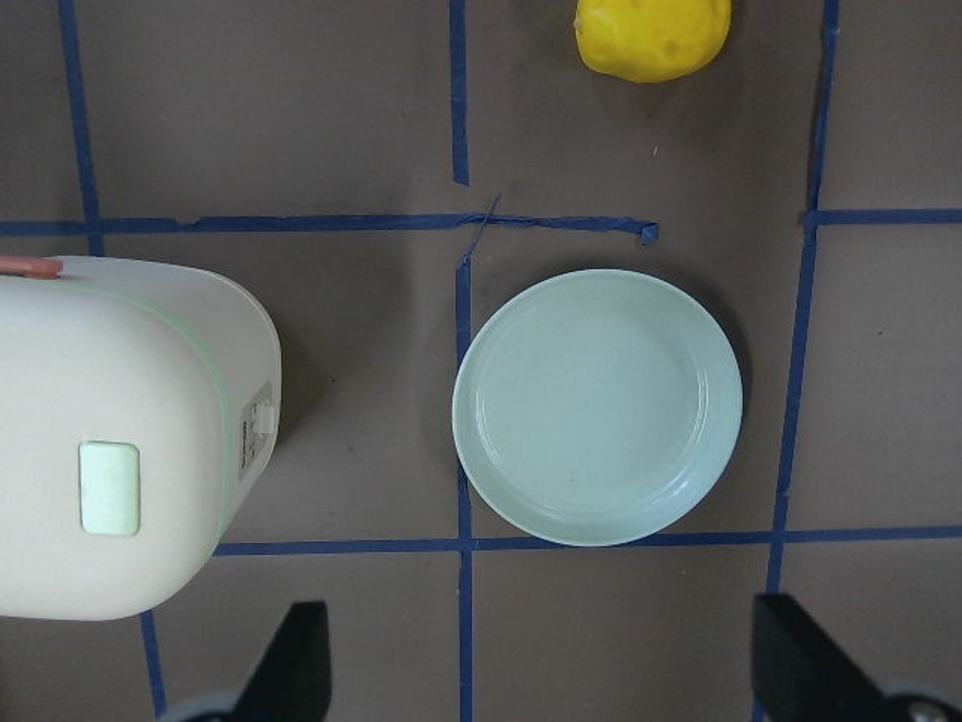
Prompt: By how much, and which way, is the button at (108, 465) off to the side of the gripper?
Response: Approximately 7.0 inches left.

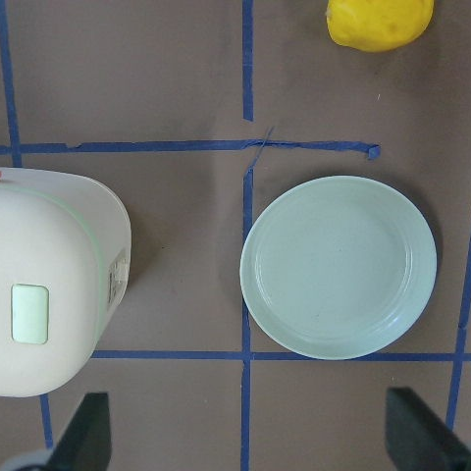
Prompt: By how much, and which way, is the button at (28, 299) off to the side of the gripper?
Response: Approximately 5.5 inches left.

